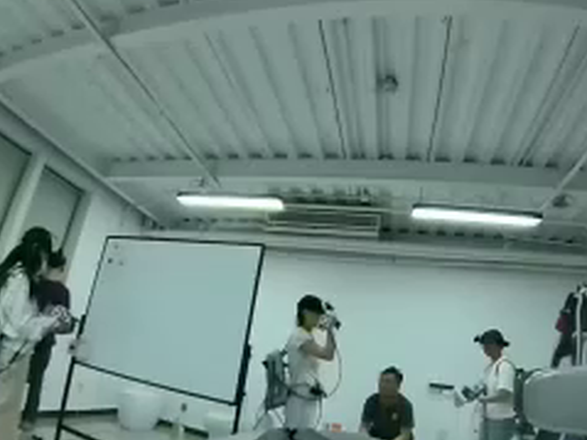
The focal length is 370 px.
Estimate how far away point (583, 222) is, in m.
4.609
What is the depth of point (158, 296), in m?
2.746
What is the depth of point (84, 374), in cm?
429.2
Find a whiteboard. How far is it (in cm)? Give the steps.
Pixel: (173, 320)
Edge pixels: (153, 384), (182, 242)
Apparent span = √((182 - 153)² + (384 - 242)²) = 145 px
Real span ≈ 109.8 cm
Depth = focal length × real span / apparent span = 370 × 109.8 / 145 = 280.2 cm
